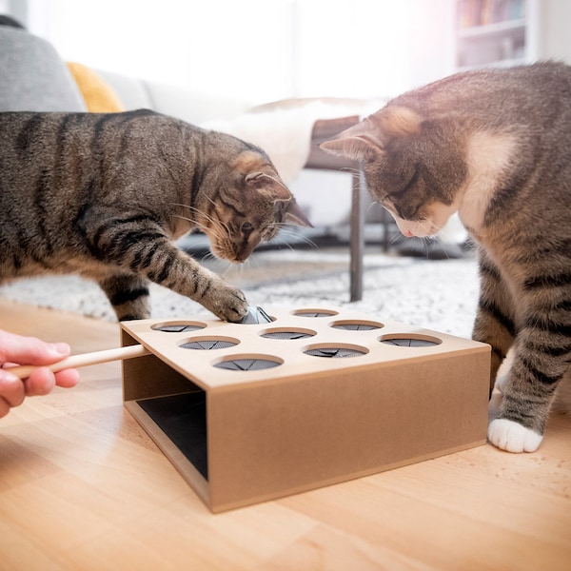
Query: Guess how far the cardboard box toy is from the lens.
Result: Around 0.662 meters
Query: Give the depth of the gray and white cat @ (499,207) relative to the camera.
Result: Around 0.780 meters
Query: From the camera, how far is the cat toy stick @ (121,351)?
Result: Around 0.771 meters
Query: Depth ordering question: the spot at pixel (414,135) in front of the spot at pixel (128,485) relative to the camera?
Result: No
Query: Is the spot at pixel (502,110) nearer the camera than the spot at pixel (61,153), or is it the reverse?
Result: The spot at pixel (502,110)
